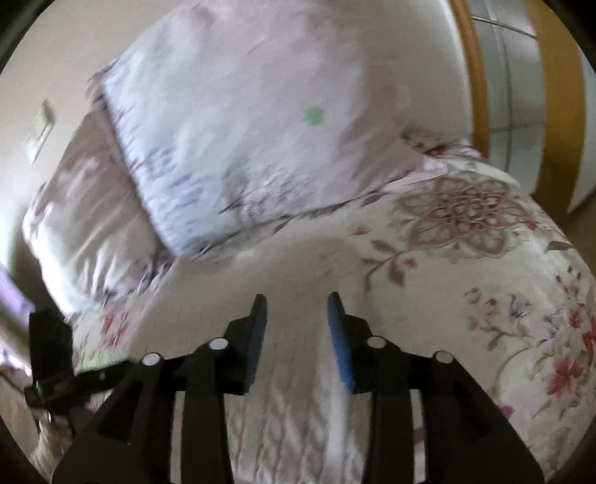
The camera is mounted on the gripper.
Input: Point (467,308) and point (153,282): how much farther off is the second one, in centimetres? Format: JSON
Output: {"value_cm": 19.4}
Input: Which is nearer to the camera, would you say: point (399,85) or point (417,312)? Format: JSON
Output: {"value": "point (417,312)"}
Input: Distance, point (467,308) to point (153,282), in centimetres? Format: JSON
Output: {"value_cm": 45.4}
